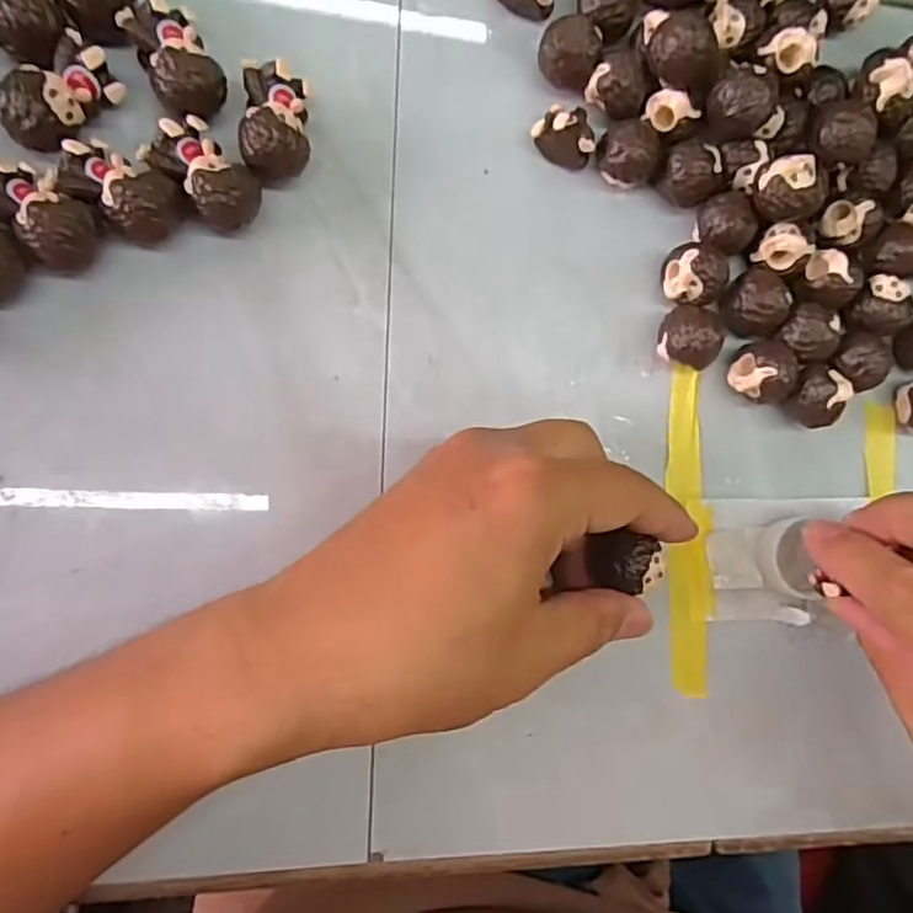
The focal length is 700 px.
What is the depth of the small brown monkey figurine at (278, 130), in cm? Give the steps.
Opposite edges: (269, 61), (276, 185)
Actual span ≈ 4.6 cm
Apparent span = √((276 - 269)² + (185 - 61)²) = 124 px
Distance from the camera = focal length · actual span / apparent span = 700 · 4.6 / 124 = 26.0 cm
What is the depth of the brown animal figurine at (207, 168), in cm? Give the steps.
Opposite edges: (158, 121), (253, 220)
Actual span ≈ 4.9 cm
Apparent span = √((253 - 158)² + (220 - 121)²) = 137 px
Distance from the camera = focal length · actual span / apparent span = 700 · 4.9 / 137 = 25.0 cm
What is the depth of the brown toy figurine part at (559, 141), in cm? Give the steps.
Opposite edges: (563, 106), (563, 168)
Actual span ≈ 2.5 cm
Apparent span = 168 - 106 = 62 px
Distance from the camera = focal length · actual span / apparent span = 700 · 2.5 / 62 = 28.2 cm
